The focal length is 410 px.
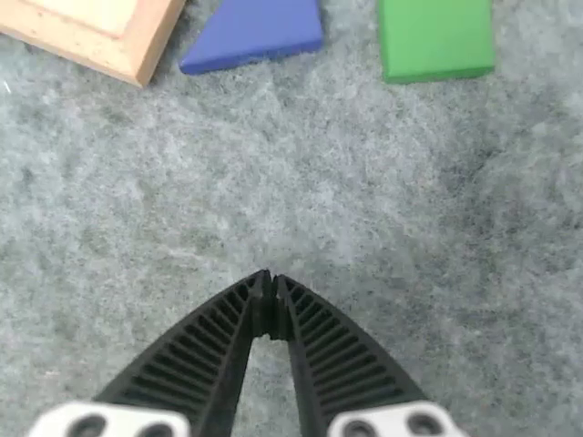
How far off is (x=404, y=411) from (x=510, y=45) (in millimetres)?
130

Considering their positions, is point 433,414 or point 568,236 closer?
point 433,414

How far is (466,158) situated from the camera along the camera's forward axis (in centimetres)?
14.1

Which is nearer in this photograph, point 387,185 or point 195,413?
point 195,413

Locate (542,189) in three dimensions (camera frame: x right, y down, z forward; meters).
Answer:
(0.086, -0.008, 0.140)

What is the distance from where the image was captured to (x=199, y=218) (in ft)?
0.449

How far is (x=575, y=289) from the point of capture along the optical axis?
138 mm

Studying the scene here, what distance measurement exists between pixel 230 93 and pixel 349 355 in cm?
9.3

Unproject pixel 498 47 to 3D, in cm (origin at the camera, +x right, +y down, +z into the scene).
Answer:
(7.4, -5.8, 14.4)

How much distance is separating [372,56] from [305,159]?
0.042m

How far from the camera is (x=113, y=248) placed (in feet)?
0.444

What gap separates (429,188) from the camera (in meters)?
0.140

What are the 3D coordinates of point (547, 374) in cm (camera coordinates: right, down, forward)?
(8.6, 5.3, 13.5)

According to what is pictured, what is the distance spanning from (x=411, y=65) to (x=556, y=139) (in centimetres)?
5.6

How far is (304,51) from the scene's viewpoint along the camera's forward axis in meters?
0.140

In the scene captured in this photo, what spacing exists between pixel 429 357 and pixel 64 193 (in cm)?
13.1

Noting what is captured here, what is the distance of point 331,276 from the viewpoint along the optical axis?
0.137m

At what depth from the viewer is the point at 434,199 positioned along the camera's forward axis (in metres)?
0.140

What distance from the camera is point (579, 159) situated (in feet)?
0.460

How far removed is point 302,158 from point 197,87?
0.043 metres
